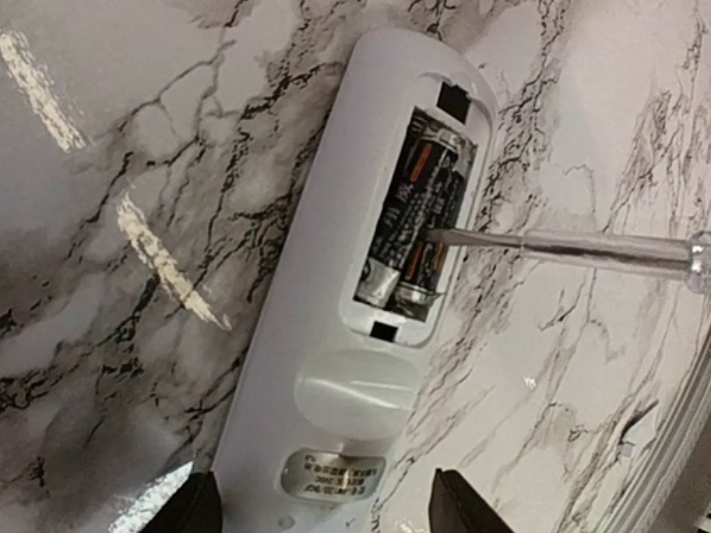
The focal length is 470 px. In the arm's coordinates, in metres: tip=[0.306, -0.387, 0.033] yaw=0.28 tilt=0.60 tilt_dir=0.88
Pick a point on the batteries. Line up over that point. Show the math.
Batteries: pixel (412, 221)
Spot straight below the gripper: (321, 492)
Offset right in the picture ≈ 0.025 m
Offset up in the picture ≈ 0.058 m
Picture right, in the arm's axes = (cos(yaw), sin(yaw)) = (cos(0.28), sin(0.28)) = (0.961, 0.276)
Picture up, in the arm's axes = (-sin(yaw), cos(yaw)) = (-0.276, 0.961)
Move = offset right × picture right + offset up × picture up = 0.025 × (0.961, 0.276) + 0.058 × (-0.276, 0.961) = (0.008, 0.063) m
New position = tip + move = (0.306, -0.387) + (0.008, 0.063) = (0.314, -0.324) m
Distance to move = √(0.008² + 0.063²) = 0.064 m
Lined up to begin with (within 0.02 m)? 0.064 ≥ 0.02, so no
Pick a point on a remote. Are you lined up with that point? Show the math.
Remote: pixel (285, 369)
Spot straight below the gripper: (321, 492)
Offset right in the picture ≈ -0.004 m
Offset up in the picture ≈ 0.028 m
Picture right, in the arm's axes = (cos(yaw), sin(yaw)) = (cos(0.28), sin(0.28)) = (0.961, 0.276)
Picture up, in the arm's axes = (-sin(yaw), cos(yaw)) = (-0.276, 0.961)
Move = offset right × picture right + offset up × picture up = -0.004 × (0.961, 0.276) + 0.028 × (-0.276, 0.961) = (-0.012, 0.026) m
New position = tip + move = (0.306, -0.387) + (-0.012, 0.026) = (0.294, -0.361) m
Distance to move = √((-0.012)² + 0.026²) = 0.029 m
Lined up (within 0.02 m)? 0.029 ≥ 0.02, so no
